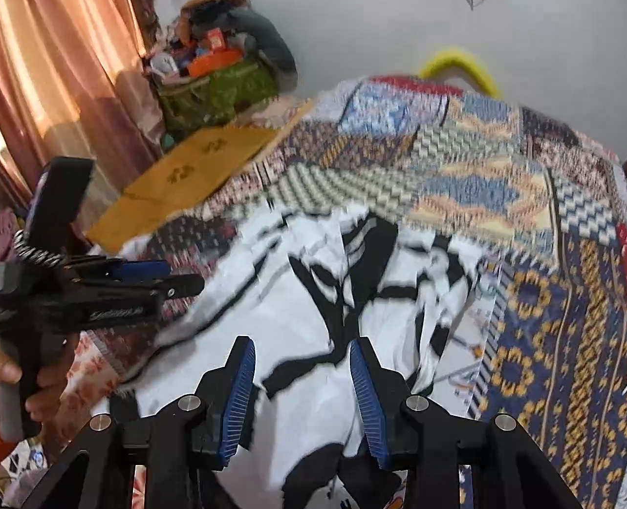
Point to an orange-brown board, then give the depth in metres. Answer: <192, 168>, 0.71 meters
